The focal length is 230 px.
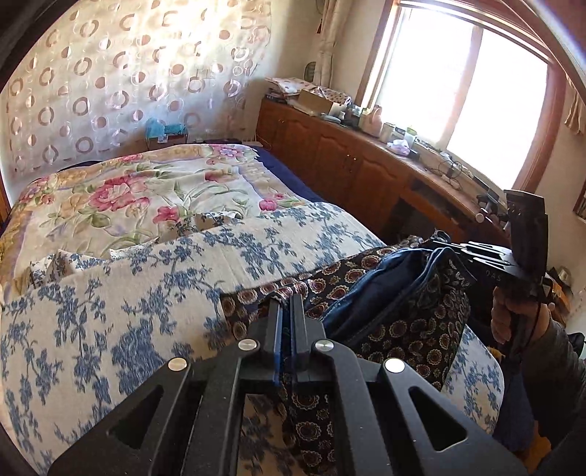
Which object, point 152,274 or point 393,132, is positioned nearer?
point 152,274

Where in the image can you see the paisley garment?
(421,315)

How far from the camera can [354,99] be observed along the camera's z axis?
1448 mm

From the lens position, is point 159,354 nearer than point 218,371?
No

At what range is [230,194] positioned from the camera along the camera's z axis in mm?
838

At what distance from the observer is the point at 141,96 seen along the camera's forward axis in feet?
3.639

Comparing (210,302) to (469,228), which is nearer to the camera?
(210,302)

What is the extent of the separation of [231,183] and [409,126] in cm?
121.2

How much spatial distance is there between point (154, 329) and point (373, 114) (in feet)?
5.273

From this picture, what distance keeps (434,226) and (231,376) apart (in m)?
1.223

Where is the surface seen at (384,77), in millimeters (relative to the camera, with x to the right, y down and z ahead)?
(735, -1299, 1257)

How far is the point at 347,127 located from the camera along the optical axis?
1327 mm

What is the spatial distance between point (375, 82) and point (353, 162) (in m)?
0.820

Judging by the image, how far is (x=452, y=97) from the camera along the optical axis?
3.143 feet

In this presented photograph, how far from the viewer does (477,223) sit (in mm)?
787

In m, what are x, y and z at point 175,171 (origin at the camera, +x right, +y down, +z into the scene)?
(-0.497, -0.331, 0.869)

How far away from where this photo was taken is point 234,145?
1.226m

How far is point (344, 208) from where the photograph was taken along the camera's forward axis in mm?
1406
